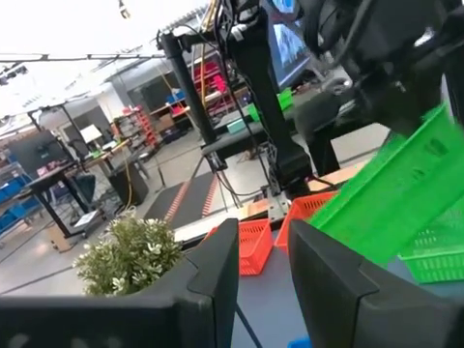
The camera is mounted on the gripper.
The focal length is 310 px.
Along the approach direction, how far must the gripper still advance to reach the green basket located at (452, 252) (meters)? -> 0.226 meters.
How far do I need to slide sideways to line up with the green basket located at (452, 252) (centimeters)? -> 25.2 centimeters right.
